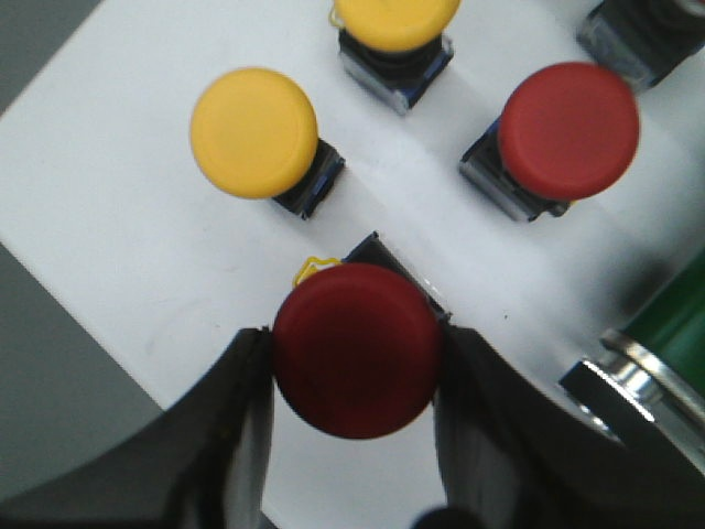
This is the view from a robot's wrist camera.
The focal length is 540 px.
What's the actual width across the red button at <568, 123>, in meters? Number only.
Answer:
0.037
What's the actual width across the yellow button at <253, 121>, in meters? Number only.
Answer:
0.037
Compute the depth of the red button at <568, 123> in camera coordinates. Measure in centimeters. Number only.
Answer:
15.2
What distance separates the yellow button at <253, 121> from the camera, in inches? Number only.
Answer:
6.3
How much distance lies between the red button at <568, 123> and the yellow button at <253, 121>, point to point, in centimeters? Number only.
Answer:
9.0
